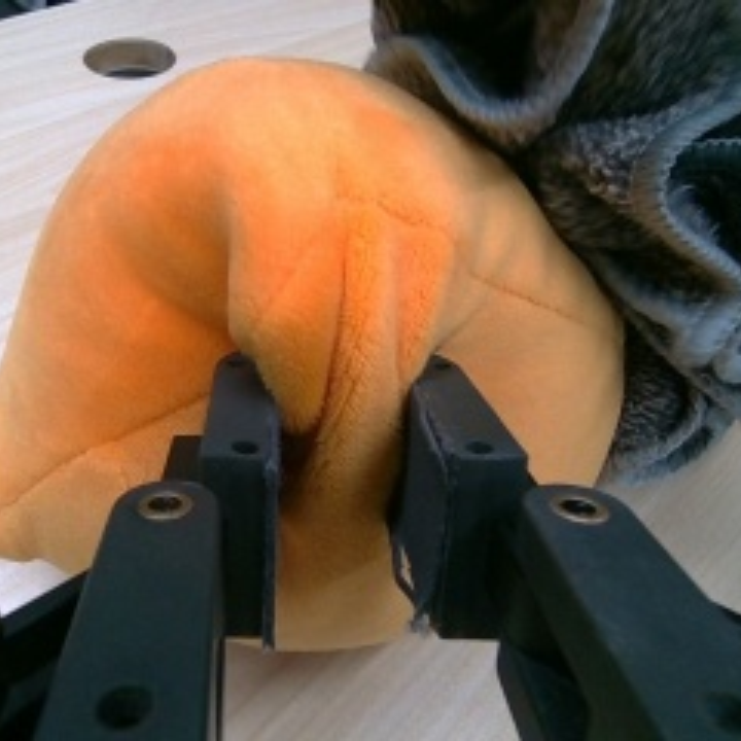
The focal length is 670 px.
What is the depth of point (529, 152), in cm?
12.8
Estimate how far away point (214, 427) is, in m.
0.082
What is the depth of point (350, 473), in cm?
9.5
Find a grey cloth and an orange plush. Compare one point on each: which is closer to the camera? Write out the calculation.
Grey cloth: pixel (730, 239), depth ≈ 12.2 cm
Orange plush: pixel (291, 223), depth ≈ 8.8 cm
Compare the depths: 8.8 < 12.2
Answer: orange plush
